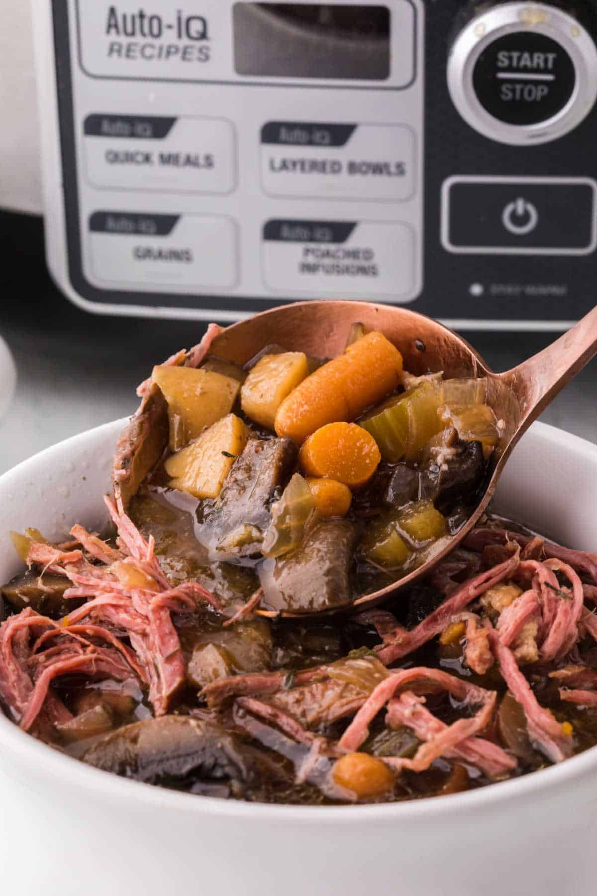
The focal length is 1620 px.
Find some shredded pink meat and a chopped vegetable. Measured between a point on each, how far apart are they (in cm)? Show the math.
Shredded pink meat: at (422, 686), depth ≈ 36.2 cm
Chopped vegetable: at (341, 388), depth ≈ 40.4 cm
Offset in the image plane ≈ 7.0 cm
Depth offset = 40.4 - 36.2 = 4.2 cm
Distance = √(offset in the image plane² + depth offset²) = √(7.0² + 4.2²) = 8.2 cm
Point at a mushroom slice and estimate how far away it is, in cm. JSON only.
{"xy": [175, 753], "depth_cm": 34.2}
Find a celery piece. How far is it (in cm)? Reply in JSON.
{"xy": [405, 422], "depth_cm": 40.2}
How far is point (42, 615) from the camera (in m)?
0.39
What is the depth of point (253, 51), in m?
0.44
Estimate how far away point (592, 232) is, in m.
0.45
